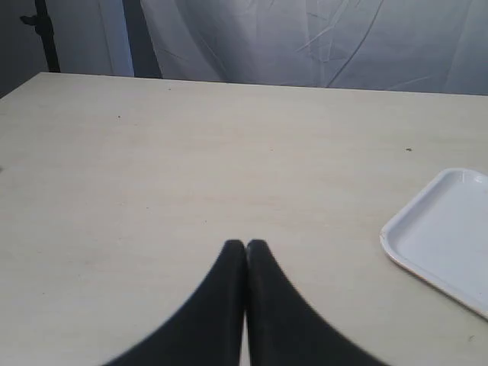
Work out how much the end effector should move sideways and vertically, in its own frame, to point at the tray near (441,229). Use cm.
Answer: right by 19.3 / down by 11.6
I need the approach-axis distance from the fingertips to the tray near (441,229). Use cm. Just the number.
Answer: 22.4
